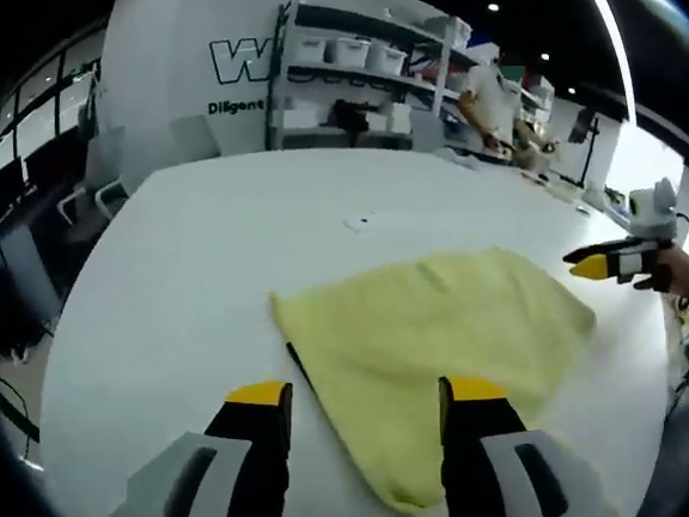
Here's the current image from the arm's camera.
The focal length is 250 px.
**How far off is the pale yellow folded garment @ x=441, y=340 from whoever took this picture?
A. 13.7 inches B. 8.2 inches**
B. 8.2 inches

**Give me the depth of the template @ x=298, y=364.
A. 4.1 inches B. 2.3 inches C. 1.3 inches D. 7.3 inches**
D. 7.3 inches

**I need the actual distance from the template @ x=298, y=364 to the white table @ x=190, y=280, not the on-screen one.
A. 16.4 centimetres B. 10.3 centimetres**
A. 16.4 centimetres

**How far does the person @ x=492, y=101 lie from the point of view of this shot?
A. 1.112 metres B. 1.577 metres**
A. 1.112 metres

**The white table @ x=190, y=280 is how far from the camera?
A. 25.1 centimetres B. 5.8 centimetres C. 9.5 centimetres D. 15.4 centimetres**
A. 25.1 centimetres

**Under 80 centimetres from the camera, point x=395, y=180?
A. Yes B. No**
A. Yes

